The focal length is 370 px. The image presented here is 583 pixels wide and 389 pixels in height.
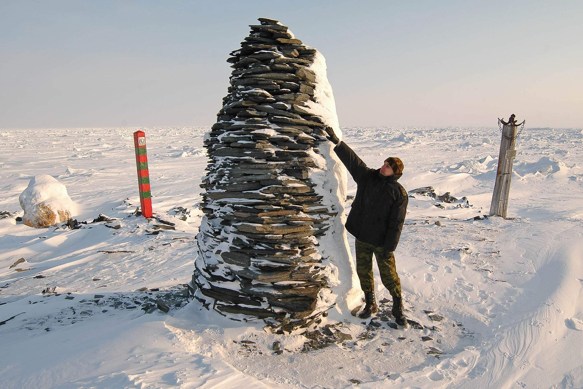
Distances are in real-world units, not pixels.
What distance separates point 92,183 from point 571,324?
704 inches

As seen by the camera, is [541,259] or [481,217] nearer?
[541,259]

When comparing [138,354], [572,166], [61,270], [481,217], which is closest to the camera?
[138,354]

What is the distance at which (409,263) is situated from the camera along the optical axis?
542 centimetres

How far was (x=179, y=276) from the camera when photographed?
5.77 m

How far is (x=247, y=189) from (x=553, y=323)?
3.33m

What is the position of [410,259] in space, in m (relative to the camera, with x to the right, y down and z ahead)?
(1.78, 0.98, 5.58)

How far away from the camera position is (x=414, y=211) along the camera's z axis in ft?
31.5

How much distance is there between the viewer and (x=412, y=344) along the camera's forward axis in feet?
11.8

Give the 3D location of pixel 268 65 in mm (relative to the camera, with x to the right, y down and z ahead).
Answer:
(-232, -1317, 3826)

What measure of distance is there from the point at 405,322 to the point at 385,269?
2.03 feet

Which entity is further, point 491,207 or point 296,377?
point 491,207

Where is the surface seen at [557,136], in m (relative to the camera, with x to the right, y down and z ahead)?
(30.84, -6.69, 43.19)

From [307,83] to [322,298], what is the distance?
226 centimetres

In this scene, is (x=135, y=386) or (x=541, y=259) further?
(x=541, y=259)

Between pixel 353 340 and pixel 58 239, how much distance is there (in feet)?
24.1

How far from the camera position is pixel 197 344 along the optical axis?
3295 millimetres

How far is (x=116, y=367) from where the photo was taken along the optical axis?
2.79m

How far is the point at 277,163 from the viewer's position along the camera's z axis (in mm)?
3680

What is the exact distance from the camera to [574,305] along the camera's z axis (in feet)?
13.1

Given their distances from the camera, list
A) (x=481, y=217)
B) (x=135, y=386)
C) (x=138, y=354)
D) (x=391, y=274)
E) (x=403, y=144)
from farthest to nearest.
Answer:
1. (x=403, y=144)
2. (x=481, y=217)
3. (x=391, y=274)
4. (x=138, y=354)
5. (x=135, y=386)

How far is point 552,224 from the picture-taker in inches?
260

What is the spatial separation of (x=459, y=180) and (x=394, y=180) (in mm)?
13485
